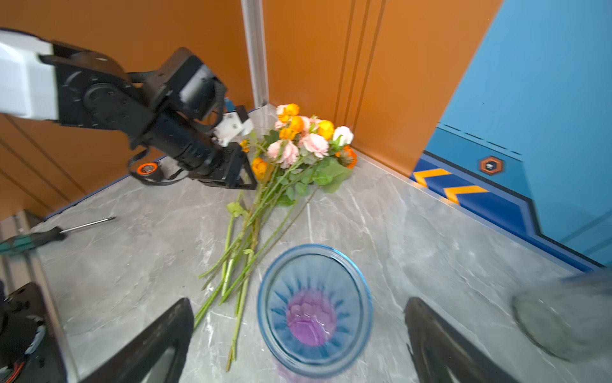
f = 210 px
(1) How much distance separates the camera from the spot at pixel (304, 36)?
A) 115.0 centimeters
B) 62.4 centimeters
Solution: B
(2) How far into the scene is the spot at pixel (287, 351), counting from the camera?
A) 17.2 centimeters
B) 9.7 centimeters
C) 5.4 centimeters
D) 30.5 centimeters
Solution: A
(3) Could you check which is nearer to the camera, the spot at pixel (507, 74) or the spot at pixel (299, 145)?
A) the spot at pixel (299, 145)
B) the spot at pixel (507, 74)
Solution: B
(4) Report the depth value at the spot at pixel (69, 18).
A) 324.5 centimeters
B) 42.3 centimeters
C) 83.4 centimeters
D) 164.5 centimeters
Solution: B
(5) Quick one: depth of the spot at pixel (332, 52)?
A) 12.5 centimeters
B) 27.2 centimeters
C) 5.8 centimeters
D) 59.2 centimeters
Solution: D
